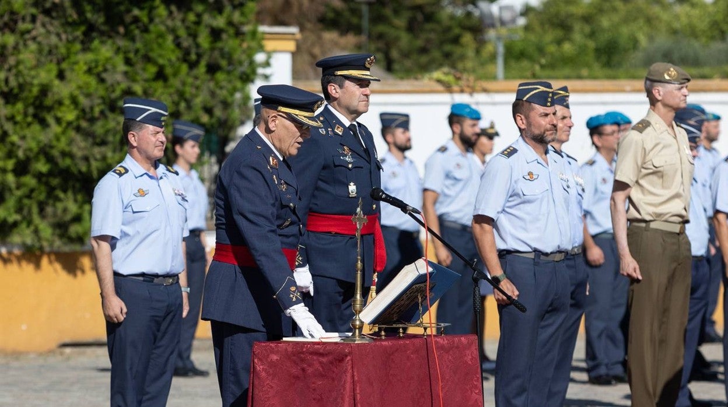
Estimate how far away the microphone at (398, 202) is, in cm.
1182.8
